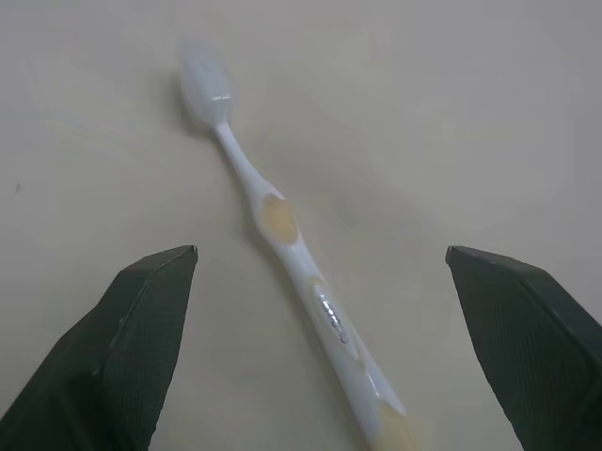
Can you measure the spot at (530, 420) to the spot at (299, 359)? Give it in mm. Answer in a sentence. Measured point to point, the spot at (530, 420) and the spot at (299, 359) are 85 millimetres apart.
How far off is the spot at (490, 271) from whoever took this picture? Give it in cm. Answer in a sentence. Seen from the camera, the spot at (490, 271) lies at a depth of 8 centimetres.
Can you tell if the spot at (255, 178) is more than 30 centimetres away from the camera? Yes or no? No
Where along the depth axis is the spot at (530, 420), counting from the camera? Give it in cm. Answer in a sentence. The z-distance from the camera to the spot at (530, 420) is 7 centimetres.
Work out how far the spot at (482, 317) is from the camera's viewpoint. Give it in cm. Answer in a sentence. Measured from the camera, the spot at (482, 317) is 8 centimetres away.
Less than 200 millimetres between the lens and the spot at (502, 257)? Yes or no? Yes
